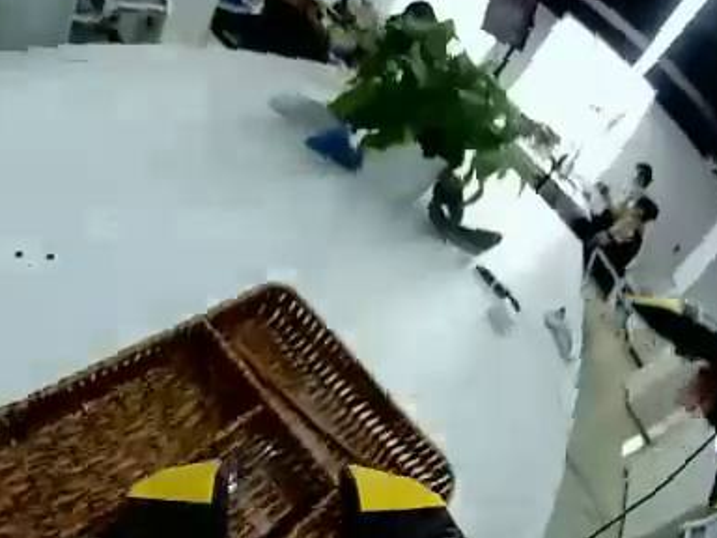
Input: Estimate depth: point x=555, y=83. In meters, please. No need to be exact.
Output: 1.79 meters
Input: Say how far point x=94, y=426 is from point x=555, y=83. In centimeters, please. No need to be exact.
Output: 231 centimeters
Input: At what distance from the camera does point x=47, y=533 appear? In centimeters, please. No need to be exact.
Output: 11 centimeters
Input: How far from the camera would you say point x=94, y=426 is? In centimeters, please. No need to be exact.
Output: 15 centimeters
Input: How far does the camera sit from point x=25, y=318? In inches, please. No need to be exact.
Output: 7 inches
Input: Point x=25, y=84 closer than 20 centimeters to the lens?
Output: no
